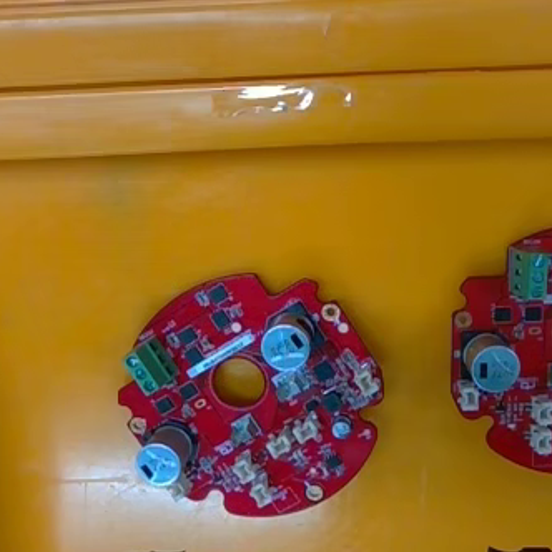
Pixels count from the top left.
How far from the camera would you say the green connector located at [150, 366] is, in mm? Digits only.
=> 221
Find the true width of the green connector located at [150, 366]. (in mm) Digits only.
=> 14
